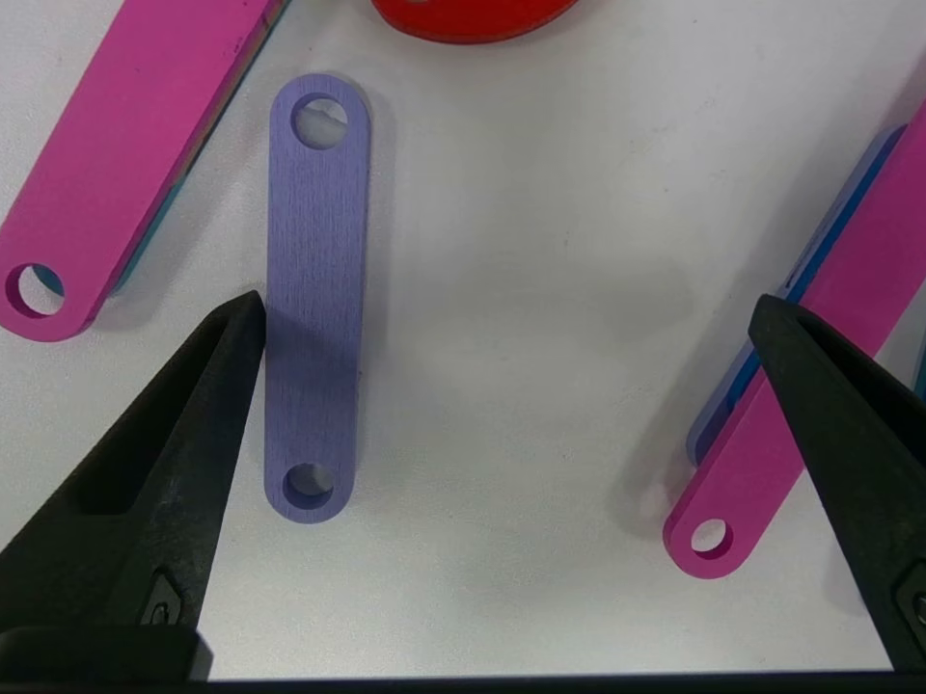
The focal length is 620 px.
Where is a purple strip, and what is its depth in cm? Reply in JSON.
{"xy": [316, 300], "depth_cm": 12.0}
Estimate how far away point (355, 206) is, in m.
0.118
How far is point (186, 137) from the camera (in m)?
0.110
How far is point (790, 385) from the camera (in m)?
0.106
